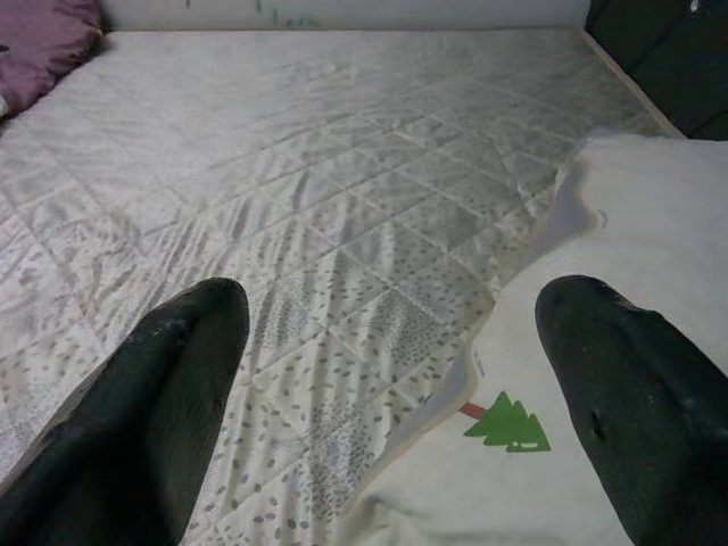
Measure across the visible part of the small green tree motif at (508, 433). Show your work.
Physical span ≈ 3.6 cm
Edges: (483, 410), (529, 452)
Apparent span = √((529 − 483)² + (452 − 410)²) = 62 px
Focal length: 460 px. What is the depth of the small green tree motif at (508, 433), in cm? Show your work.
Distance = focal length × physical span / apparent span = 460 × 3.6 / 62 = 26.7 cm
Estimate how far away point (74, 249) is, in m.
0.611
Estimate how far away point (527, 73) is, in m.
0.971
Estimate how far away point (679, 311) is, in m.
0.304
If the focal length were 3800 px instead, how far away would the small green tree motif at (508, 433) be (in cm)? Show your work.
Distance = focal length × physical span / apparent span = 3800 × 3.6 / 62 = 220.6 cm
